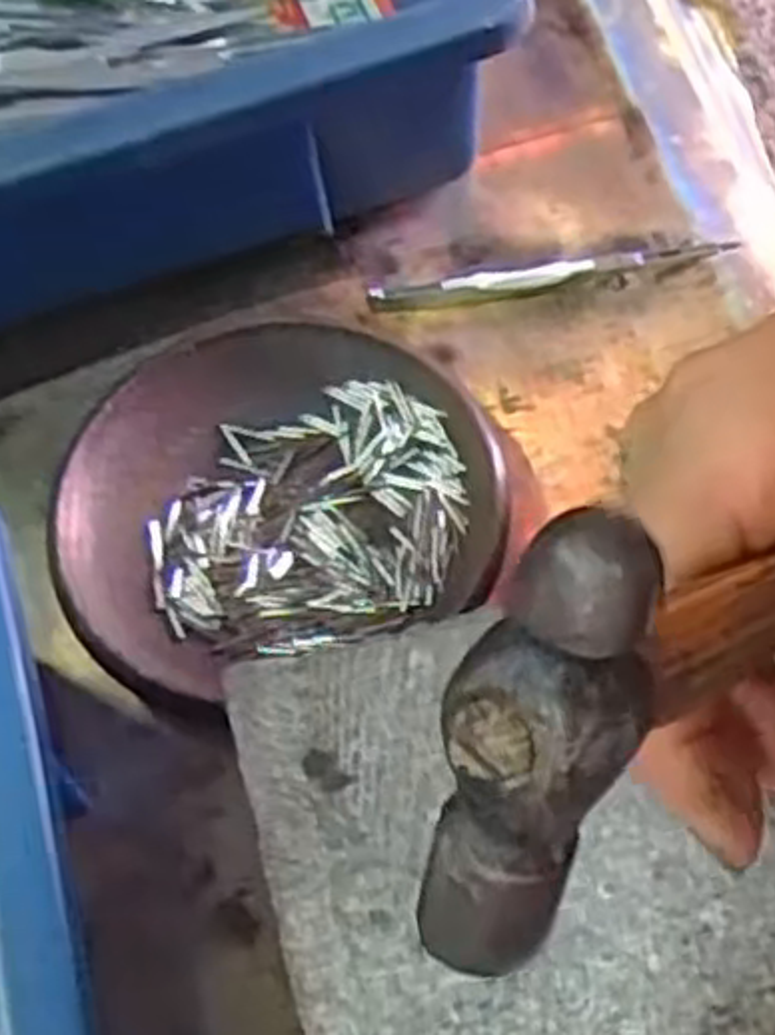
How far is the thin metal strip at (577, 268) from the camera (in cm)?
38.3
